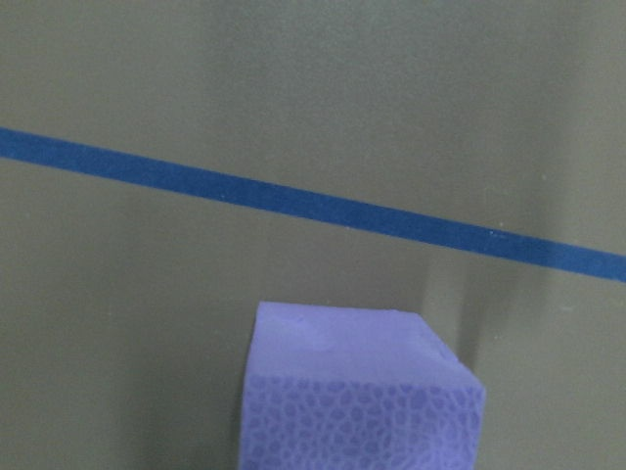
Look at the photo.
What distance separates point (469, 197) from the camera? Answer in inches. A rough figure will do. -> 6 inches
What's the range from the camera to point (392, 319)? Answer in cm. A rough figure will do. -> 16 centimeters
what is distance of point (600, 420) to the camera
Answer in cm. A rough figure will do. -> 18 centimeters
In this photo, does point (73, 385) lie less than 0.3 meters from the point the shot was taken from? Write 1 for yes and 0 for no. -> 1
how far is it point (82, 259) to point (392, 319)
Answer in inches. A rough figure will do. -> 4 inches
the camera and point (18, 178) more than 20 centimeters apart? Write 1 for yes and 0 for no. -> 0
